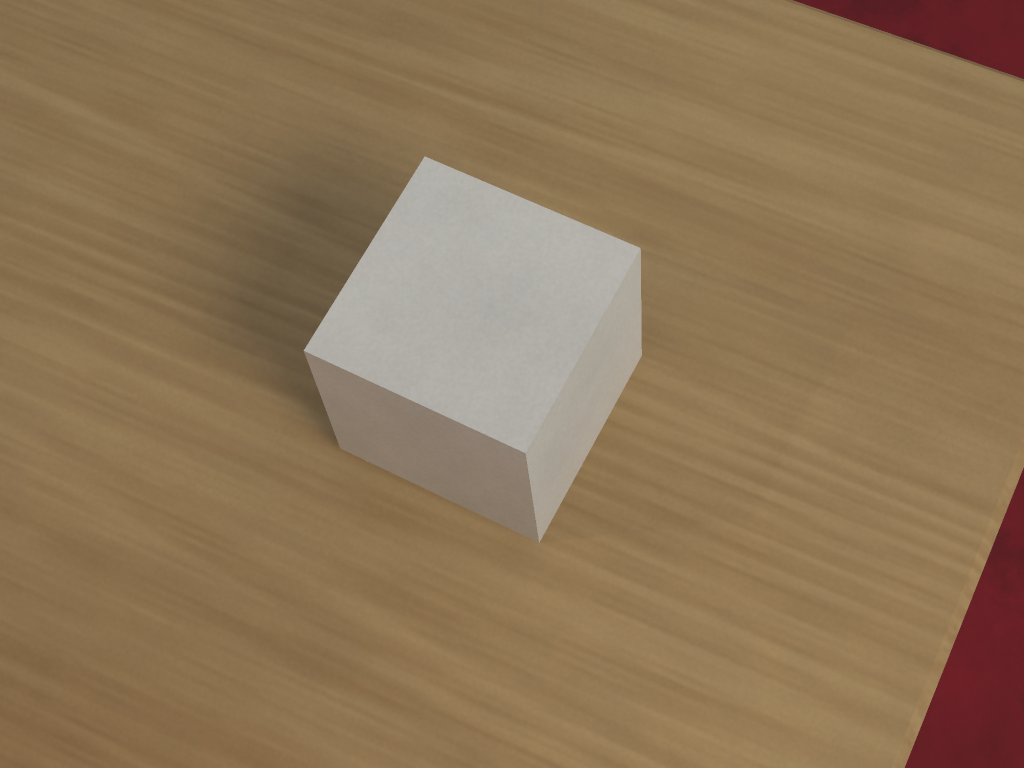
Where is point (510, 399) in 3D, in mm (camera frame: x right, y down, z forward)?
(0, 2, 304)

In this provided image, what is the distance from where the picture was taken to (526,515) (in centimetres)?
32.7

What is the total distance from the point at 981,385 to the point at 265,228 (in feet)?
0.448

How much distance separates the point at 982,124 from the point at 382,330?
0.131 m

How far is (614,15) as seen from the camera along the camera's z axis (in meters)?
0.383

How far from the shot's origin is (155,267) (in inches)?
14.38

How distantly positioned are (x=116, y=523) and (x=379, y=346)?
68 millimetres

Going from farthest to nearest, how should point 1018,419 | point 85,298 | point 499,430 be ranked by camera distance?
point 85,298 > point 1018,419 > point 499,430

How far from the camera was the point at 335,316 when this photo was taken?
312 mm

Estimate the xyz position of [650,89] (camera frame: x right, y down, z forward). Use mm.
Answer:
(27, -57, 375)

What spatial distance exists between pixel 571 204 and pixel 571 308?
0.059 metres

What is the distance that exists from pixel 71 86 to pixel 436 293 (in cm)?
11.3

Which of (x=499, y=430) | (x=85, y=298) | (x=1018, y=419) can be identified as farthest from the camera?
(x=85, y=298)

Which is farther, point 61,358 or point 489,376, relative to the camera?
point 61,358

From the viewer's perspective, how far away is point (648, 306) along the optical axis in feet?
1.165

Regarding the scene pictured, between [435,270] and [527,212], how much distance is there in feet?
0.060

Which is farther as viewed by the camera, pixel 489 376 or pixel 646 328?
pixel 646 328

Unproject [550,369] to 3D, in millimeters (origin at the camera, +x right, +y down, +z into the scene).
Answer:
(6, -2, 306)

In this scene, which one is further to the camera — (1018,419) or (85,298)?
(85,298)

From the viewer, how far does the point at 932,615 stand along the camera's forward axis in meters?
0.327

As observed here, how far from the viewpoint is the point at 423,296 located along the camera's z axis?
1.027 feet

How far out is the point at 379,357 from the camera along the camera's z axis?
30.9 centimetres

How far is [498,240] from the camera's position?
0.316 m
